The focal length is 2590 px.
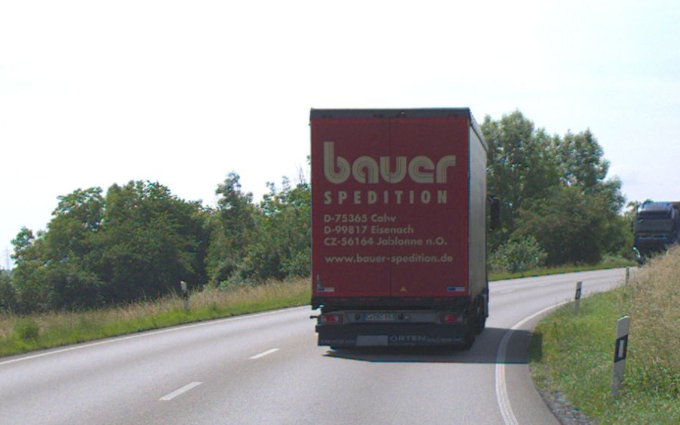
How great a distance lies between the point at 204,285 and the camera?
6510cm

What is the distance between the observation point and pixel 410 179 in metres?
40.5

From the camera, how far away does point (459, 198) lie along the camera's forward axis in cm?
4046

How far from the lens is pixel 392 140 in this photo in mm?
40569

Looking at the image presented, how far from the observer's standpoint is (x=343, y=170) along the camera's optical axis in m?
40.6

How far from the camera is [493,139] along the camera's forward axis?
40052mm

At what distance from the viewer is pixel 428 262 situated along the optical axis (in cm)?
4051

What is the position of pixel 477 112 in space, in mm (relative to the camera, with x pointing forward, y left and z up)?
(40566, -2143, 1550)

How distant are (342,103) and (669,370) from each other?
14496mm

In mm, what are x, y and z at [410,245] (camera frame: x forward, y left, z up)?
(40530, -1100, -514)

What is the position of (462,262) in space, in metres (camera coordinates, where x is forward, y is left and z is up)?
(40.47, -1.90, -0.78)

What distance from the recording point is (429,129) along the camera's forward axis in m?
40.5

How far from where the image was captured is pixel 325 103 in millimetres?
40539
